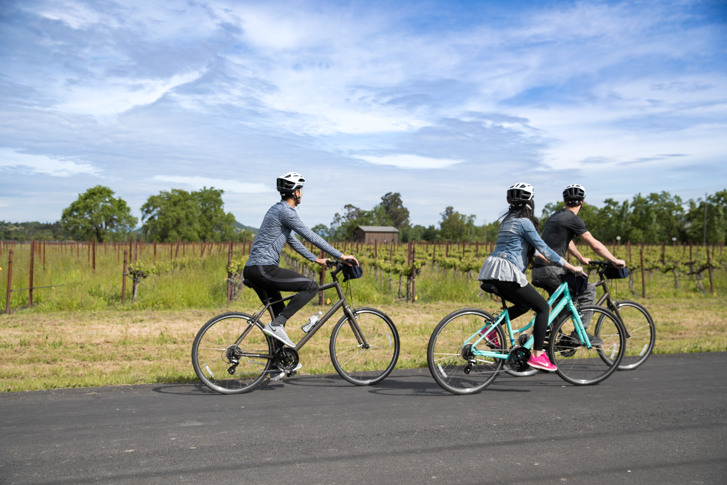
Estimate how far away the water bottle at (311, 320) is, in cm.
514.1
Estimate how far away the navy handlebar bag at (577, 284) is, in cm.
547.7
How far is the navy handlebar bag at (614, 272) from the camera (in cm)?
578.1
